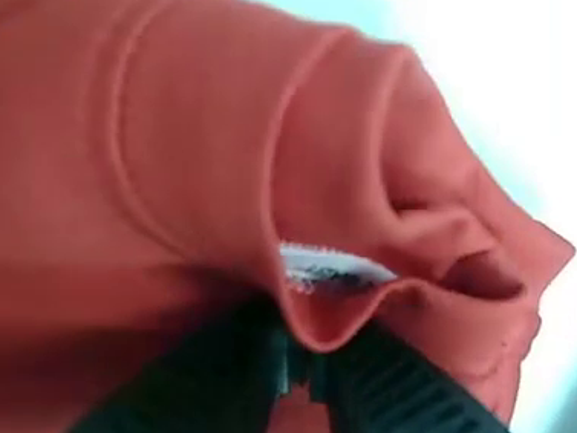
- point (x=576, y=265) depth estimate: 4.5 inches
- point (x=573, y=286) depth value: 4.6 inches
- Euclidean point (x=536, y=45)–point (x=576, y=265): 1.5 inches
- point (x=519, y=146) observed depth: 4.4 inches
